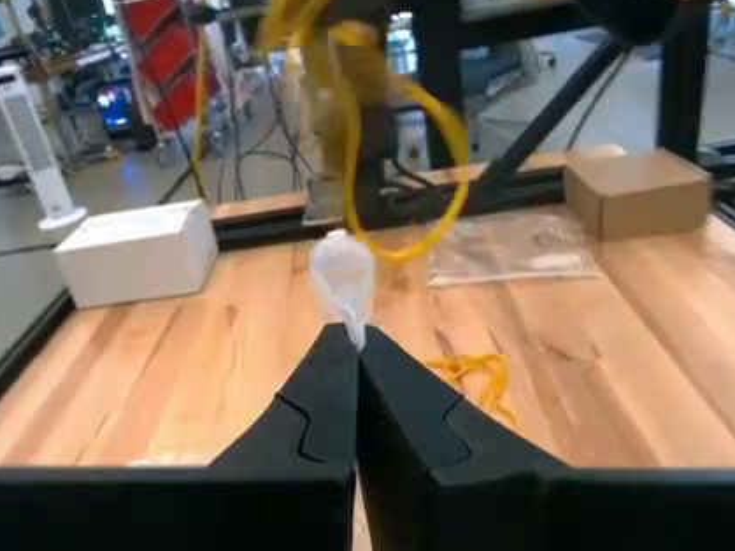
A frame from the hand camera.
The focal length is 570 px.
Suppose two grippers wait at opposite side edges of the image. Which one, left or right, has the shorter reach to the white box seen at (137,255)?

left

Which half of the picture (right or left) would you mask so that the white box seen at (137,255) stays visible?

right

